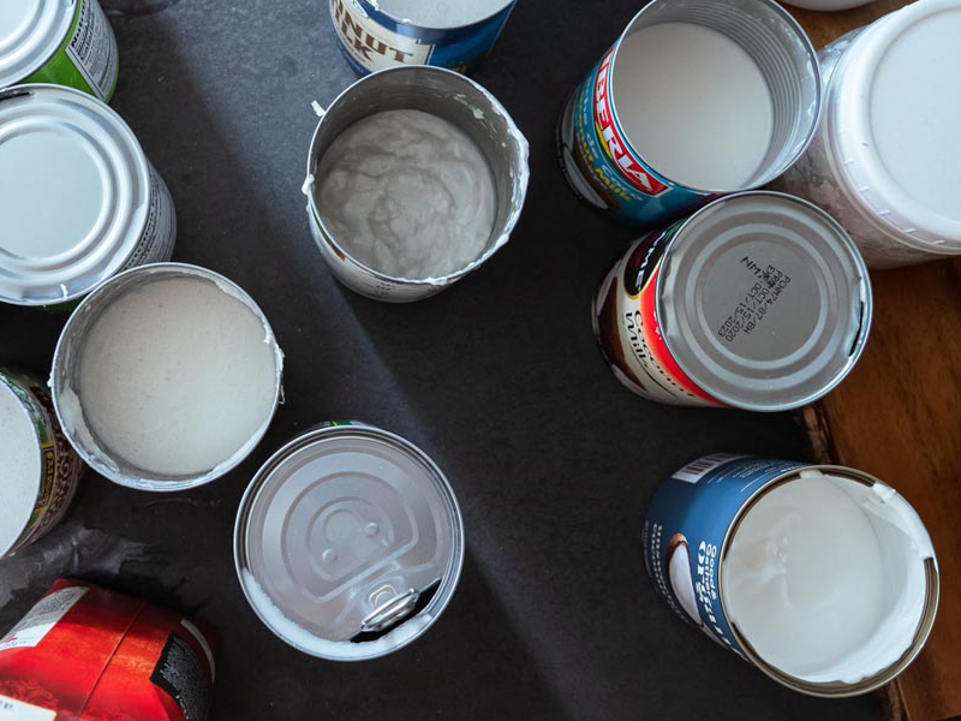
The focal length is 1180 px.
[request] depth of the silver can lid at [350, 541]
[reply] 39.3cm.
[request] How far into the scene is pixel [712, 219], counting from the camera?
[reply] 38.5cm.
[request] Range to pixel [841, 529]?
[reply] 40.2cm.
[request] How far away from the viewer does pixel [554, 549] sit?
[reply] 43.4cm.
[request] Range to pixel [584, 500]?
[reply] 43.7cm.
